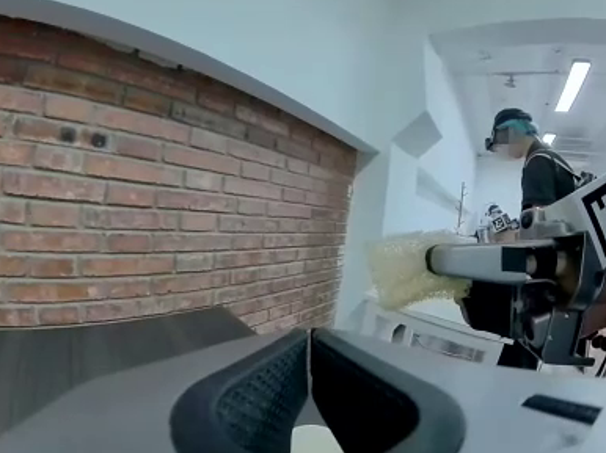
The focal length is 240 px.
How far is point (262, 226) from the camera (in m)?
0.853
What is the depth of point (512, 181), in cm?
321.4
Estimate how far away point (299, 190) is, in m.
0.977
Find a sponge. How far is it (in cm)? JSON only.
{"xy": [396, 271], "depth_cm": 18.1}
